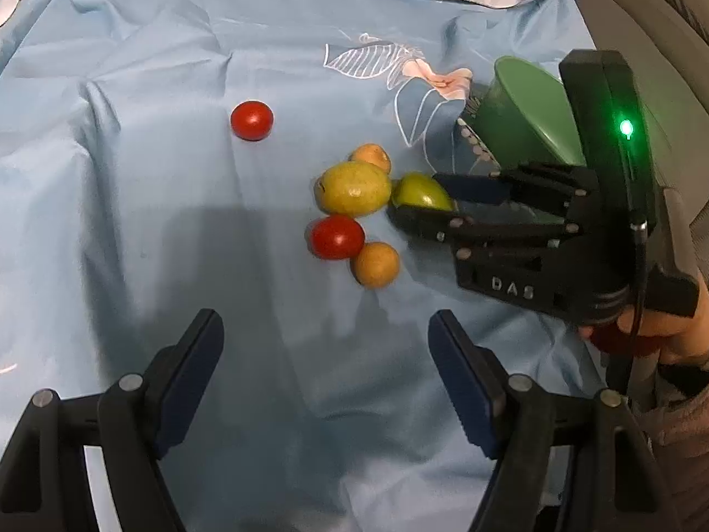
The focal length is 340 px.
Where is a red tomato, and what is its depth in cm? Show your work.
Position in the image: (251, 120)
Endpoints: (230, 120), (273, 120)
Span in the image = 273 - 230 = 43 px
Actual span ≈ 2.9 cm
Depth = focal length * actual span / span in the image = 340 * 2.9 / 43 = 22.9 cm
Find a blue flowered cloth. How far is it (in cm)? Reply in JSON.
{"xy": [77, 197], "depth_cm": 13.5}
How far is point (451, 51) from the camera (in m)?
0.372
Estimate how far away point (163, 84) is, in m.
0.204
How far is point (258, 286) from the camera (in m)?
0.171
